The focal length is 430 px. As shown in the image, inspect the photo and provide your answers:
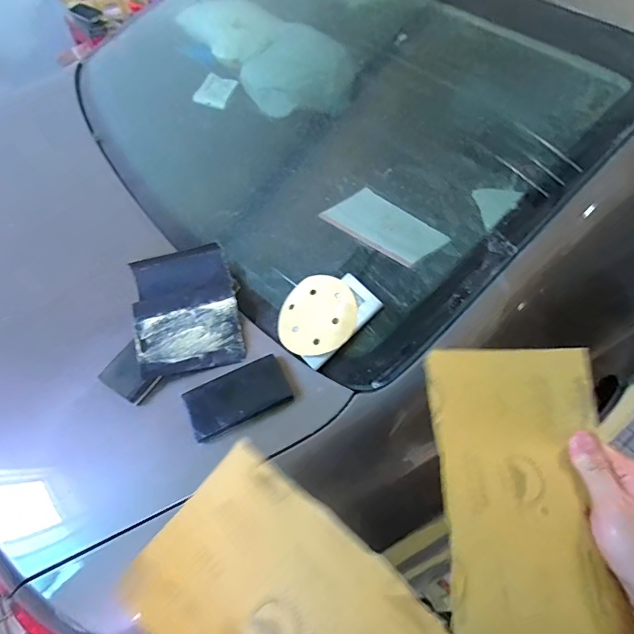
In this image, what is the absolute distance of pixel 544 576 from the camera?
0.319 metres

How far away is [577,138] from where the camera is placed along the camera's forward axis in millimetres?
727

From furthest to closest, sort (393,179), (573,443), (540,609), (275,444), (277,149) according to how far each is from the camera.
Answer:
(277,149) → (393,179) → (275,444) → (573,443) → (540,609)

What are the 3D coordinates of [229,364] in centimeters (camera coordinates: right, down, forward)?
(-13.1, 7.1, 64.1)

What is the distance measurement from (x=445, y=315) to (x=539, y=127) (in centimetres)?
40.5

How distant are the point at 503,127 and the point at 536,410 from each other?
0.528 m

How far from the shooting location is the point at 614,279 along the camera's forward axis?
0.894m

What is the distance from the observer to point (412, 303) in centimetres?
64.4

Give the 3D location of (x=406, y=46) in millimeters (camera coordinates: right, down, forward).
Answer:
(180, -547, 870)

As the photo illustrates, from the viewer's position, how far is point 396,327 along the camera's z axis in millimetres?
640

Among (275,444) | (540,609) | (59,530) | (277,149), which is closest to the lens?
(540,609)

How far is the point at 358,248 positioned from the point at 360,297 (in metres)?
0.089

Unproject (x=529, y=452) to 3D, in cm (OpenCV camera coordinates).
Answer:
(18.3, 11.7, 37.3)

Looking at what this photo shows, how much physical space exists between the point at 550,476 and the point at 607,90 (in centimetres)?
71.8

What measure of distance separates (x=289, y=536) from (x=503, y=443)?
0.647ft

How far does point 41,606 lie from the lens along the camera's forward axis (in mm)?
535

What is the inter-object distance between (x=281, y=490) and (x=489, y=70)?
0.816 meters

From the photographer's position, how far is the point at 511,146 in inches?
28.16

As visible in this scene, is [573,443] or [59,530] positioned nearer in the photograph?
[573,443]

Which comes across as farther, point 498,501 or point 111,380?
point 111,380

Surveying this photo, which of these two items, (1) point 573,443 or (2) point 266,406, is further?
(2) point 266,406

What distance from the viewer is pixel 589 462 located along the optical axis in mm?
362

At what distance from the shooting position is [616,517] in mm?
335
